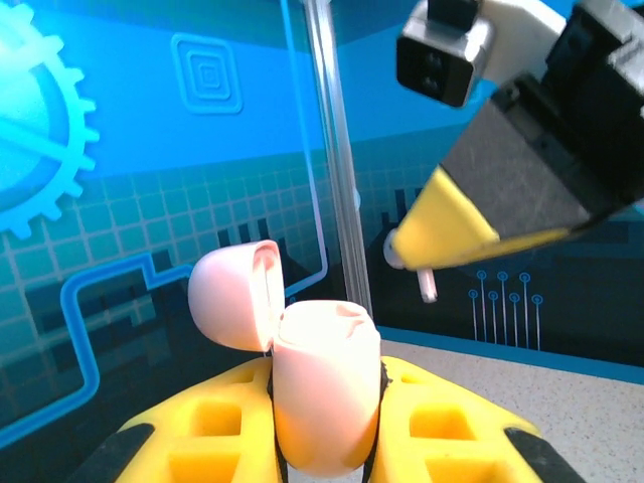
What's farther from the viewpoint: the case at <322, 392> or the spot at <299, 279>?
the spot at <299, 279>
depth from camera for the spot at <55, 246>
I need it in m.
0.447m
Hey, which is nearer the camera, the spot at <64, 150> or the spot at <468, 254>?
the spot at <468, 254>
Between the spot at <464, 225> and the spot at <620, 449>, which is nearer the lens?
the spot at <464, 225>
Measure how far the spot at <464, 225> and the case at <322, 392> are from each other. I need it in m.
0.103m
